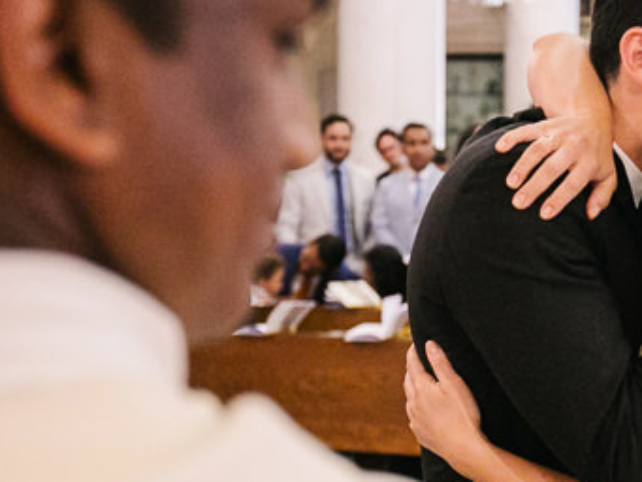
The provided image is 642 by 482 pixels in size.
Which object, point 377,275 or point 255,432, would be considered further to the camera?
point 377,275

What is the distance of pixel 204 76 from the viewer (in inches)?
24.7

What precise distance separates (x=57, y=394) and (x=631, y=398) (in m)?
1.33

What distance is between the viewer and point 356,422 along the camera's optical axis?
543 cm

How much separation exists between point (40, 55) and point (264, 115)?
101mm

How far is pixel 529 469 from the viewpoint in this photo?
190 cm

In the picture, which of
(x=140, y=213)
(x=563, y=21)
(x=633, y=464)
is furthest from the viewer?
(x=563, y=21)

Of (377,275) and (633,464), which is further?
(377,275)

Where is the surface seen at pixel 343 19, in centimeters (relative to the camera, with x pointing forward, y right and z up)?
(892, 14, 134)

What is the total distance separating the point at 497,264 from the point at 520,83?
1218 centimetres

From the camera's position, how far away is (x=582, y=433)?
175 cm

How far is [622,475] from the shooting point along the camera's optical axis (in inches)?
69.1

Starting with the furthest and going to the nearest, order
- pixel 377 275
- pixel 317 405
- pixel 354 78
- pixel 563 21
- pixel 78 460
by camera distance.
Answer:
1. pixel 563 21
2. pixel 354 78
3. pixel 377 275
4. pixel 317 405
5. pixel 78 460

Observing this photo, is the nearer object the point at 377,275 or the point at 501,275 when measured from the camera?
the point at 501,275

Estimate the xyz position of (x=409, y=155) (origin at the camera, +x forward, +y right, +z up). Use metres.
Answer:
(8.88, 0.54, 0.52)

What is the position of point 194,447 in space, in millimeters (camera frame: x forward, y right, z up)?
(525, -45, -74)

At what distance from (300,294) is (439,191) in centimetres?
510

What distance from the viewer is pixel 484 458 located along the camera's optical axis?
1.91m

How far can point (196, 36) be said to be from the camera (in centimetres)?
62

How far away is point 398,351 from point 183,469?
190 inches

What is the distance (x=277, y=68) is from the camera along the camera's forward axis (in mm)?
663

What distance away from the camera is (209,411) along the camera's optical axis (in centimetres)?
56

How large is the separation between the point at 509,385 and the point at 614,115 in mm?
620
